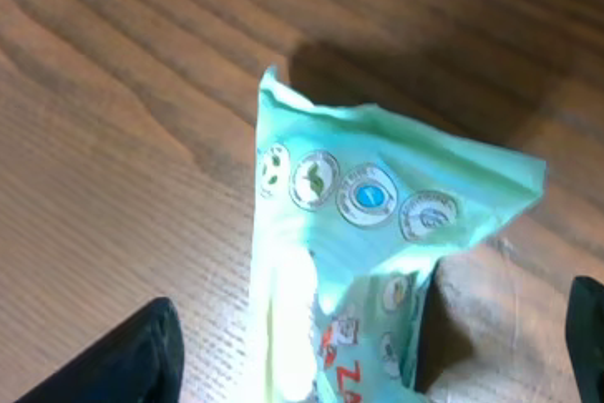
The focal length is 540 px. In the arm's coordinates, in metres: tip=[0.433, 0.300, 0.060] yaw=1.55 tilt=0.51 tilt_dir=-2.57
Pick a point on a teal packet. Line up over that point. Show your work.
Teal packet: pixel (387, 193)
Spot straight below the gripper: (418, 263)
Error right in the image ≈ -0.001 m
Error up in the image ≈ 0.022 m
Image right, in the arm's axes = (cos(yaw), sin(yaw)) = (cos(1.55), sin(1.55)) = (0.021, 1.000)
Image up, in the arm's axes = (-sin(yaw), cos(yaw)) = (-1.000, 0.021)
Move = error right × image right + error up × image up = -0.001 × (0.021, 1.000) + 0.022 × (-1.000, 0.021) = (-0.022, -0.001) m
Goal = tip + move = (0.433, 0.300) + (-0.022, -0.001) = (0.411, 0.299) m
Distance to move = √((-0.022)² + (-0.001)²) = 0.022 m
Already lined up (within 0.02 m)? 0.022 ≥ 0.02, so no
